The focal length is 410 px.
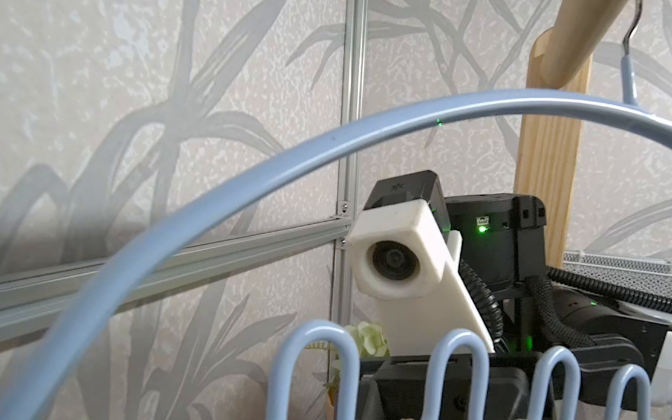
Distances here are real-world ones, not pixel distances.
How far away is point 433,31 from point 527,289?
63.2cm

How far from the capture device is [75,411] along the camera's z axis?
1.102ft

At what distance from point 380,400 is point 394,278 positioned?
5.7 centimetres

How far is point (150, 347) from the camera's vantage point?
407 millimetres

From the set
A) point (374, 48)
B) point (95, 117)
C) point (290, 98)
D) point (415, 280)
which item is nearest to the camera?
point (415, 280)

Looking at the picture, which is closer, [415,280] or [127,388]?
[415,280]

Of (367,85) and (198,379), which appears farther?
(367,85)

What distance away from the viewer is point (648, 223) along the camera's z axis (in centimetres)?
63.5

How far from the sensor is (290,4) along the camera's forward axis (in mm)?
611

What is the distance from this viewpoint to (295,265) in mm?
674

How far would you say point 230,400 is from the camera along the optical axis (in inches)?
20.96

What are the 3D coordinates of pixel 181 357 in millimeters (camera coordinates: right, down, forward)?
(-166, 153, 447)

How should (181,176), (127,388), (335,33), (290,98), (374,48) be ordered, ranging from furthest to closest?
(374,48) > (335,33) > (290,98) > (181,176) > (127,388)

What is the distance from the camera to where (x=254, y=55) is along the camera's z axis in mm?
543

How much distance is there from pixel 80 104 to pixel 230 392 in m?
0.361

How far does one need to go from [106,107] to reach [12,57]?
68 mm

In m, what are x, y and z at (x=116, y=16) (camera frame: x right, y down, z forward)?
(-0.172, -0.141, 0.364)

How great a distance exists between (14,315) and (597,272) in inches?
29.09

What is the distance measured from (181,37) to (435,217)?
36.5cm

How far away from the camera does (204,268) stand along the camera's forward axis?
0.416 metres

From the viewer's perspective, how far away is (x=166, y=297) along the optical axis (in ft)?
1.389

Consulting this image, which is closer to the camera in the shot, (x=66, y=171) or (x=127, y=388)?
(x=66, y=171)

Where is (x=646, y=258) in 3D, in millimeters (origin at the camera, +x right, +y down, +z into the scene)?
(527, 77, 634)
